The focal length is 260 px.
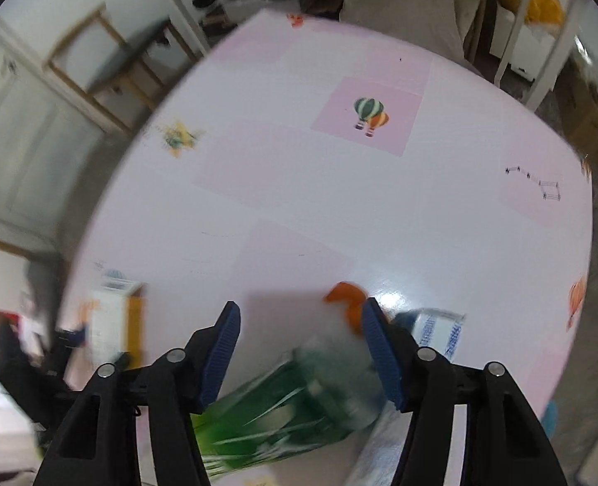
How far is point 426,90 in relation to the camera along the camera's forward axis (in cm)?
22.4

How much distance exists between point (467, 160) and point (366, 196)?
110 millimetres

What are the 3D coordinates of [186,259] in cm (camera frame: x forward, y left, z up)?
(22.5, 10.6, -1.5)

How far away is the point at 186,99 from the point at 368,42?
269mm

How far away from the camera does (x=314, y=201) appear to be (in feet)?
0.701

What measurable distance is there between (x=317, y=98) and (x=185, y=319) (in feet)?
0.857

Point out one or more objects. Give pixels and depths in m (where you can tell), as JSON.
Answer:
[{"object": "box", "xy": [115, 321], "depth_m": 0.196}, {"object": "bottle", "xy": [289, 404]}]

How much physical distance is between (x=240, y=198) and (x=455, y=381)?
216 mm

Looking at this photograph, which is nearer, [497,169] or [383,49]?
[497,169]

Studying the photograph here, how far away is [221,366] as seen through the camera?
0.089m

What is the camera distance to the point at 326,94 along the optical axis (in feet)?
0.808

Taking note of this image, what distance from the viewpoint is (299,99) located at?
25.2 cm

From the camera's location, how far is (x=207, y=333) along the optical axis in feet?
0.303

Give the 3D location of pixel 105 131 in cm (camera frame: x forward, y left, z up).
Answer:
(112.9, 119.2, 68.8)

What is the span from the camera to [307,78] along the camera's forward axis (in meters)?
0.260

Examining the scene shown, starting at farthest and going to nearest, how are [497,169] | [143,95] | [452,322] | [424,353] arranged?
[143,95]
[497,169]
[452,322]
[424,353]

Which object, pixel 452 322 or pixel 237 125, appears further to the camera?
pixel 237 125

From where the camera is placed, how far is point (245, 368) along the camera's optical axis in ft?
0.615
